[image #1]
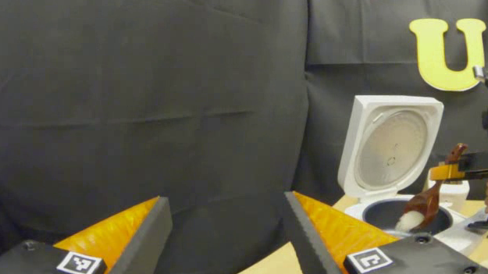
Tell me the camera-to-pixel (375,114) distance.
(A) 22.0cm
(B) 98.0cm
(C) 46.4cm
(C)
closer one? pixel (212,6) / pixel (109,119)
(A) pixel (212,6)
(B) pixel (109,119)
(B)
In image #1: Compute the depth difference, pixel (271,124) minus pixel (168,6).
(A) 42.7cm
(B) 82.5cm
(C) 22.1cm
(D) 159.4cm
(A)
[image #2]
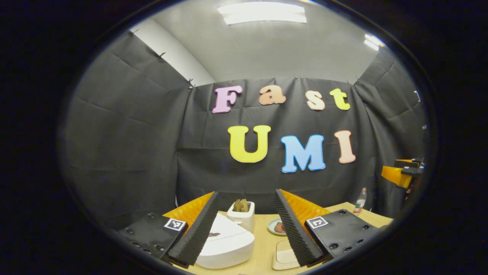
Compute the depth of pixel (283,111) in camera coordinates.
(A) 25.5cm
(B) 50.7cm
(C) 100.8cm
(C)
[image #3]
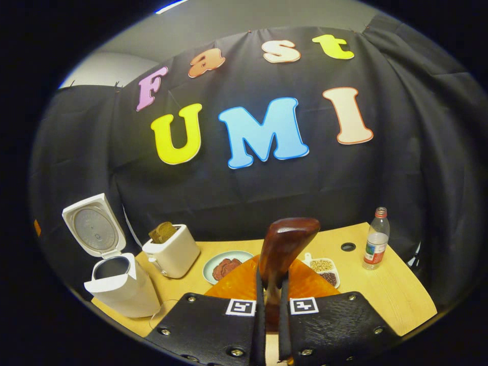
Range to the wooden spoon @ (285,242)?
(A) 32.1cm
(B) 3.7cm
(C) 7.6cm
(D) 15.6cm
(C)
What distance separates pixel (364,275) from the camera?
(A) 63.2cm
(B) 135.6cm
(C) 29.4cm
(C)
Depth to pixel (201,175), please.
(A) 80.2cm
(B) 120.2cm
(A)
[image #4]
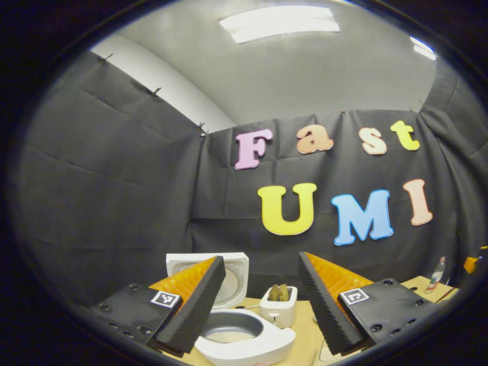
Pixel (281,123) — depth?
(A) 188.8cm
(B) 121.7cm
(B)
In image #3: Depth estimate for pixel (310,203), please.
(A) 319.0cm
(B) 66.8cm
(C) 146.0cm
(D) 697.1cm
(B)
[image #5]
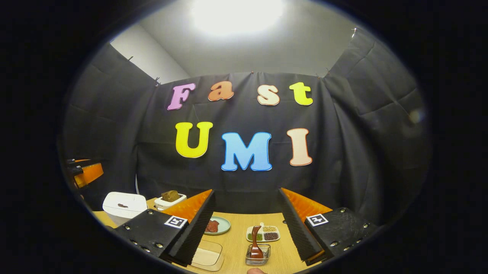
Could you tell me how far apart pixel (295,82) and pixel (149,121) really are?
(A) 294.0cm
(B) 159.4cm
(B)
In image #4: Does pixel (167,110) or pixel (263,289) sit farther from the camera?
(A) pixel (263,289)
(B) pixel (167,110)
(B)
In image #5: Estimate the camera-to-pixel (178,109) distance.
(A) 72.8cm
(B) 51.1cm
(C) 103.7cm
(C)
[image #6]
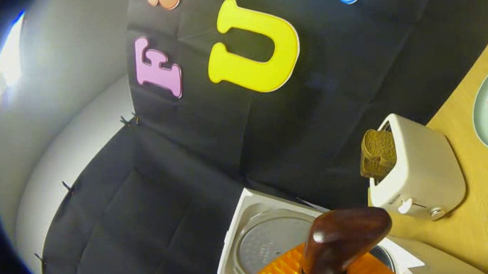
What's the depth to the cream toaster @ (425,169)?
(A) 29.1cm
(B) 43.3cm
(A)
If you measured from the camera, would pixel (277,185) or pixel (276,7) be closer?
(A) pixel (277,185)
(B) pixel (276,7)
(B)
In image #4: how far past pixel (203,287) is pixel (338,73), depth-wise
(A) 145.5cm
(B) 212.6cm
(A)
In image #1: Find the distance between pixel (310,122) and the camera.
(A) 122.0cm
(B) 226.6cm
(A)
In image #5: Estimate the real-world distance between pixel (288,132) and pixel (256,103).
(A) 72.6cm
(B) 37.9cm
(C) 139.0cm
(B)
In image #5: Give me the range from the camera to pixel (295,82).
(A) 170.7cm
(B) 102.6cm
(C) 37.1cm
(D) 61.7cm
(B)
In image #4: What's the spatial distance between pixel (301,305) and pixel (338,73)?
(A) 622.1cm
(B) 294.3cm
(B)
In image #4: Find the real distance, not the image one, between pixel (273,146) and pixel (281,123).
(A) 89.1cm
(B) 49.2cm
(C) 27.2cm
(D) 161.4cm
(C)
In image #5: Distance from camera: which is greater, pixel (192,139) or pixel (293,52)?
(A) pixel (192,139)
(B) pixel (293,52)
(B)
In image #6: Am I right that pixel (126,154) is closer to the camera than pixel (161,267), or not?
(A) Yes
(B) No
(B)
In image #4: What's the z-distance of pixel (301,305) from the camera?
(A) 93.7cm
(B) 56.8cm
(B)
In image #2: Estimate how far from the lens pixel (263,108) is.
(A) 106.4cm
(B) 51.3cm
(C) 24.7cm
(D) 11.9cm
(A)
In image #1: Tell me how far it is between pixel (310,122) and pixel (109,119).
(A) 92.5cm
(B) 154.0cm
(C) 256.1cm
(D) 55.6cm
(A)
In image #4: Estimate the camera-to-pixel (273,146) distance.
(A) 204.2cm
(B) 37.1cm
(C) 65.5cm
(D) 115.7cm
(D)
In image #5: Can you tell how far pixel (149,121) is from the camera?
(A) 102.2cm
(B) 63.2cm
(A)
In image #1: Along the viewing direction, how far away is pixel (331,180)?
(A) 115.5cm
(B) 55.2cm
(A)
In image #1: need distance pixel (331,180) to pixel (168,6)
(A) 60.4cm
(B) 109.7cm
(B)
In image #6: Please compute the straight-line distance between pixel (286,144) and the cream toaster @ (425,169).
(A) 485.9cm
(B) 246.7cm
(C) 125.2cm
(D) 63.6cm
(D)
